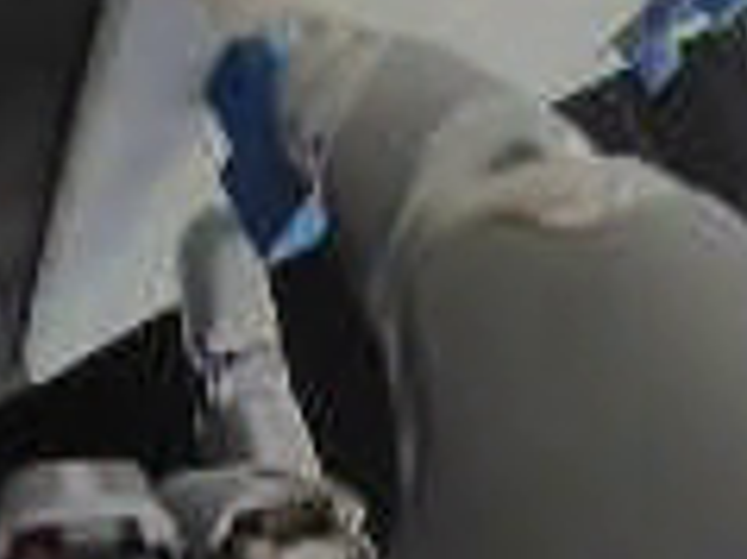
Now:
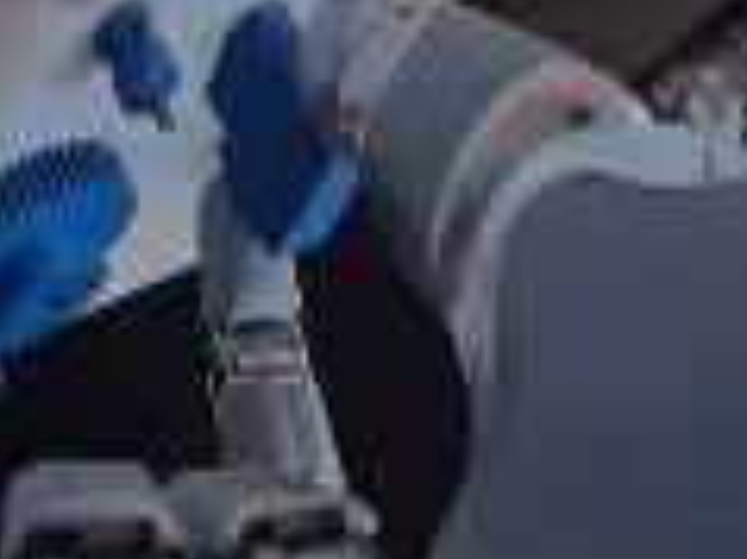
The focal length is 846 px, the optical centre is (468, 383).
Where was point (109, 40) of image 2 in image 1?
out of view
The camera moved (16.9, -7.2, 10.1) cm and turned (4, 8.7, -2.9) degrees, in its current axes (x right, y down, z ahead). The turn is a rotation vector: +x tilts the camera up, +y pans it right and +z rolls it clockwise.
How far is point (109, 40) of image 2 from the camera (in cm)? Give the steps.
Same point in image 1: out of view, so can't triangulate
Estimated depth ≈ 15.6 cm
